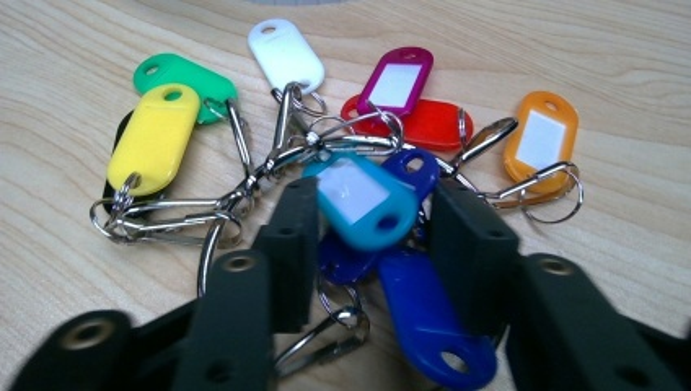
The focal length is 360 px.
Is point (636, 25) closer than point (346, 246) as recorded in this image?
No

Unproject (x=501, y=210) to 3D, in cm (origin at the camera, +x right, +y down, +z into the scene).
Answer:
(5.2, 0.5, 11.7)

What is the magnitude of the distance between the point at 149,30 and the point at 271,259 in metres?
0.14

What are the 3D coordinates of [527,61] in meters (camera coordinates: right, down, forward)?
(0.077, -0.057, 0.148)

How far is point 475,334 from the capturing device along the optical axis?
7.0 centimetres

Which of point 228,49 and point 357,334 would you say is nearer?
point 357,334

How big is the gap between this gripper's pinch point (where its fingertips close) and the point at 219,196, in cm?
5.2

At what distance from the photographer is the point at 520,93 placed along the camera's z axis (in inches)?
5.51

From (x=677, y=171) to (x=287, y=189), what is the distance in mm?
136

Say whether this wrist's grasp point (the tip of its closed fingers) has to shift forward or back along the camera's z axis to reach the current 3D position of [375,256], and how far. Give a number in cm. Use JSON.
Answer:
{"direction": "back", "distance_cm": 2.1}

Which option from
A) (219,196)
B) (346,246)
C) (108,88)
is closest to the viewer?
(346,246)

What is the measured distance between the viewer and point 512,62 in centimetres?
14.8

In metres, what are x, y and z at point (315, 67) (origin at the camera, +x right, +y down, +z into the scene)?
(-0.012, -0.050, 0.139)

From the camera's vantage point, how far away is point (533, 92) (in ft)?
0.45

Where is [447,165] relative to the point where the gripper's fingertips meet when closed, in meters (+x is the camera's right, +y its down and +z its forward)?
(0.025, -0.016, 0.005)

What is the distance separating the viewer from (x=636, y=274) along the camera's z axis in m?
0.11

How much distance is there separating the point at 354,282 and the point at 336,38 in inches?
4.28

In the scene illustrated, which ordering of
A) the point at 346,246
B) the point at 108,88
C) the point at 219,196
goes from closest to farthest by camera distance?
the point at 346,246
the point at 219,196
the point at 108,88

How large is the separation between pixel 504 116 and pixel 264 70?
9.5cm

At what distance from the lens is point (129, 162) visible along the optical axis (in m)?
0.11

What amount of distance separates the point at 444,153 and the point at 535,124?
0.04 meters

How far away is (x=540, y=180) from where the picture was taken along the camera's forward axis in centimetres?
11.0

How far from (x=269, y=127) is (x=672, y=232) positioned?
140 mm

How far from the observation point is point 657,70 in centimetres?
14.6

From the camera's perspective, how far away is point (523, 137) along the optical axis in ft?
0.40

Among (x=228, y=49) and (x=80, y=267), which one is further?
(x=228, y=49)

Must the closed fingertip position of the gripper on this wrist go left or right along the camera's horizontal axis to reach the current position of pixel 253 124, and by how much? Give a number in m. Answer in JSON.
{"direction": "left", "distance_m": 0.043}
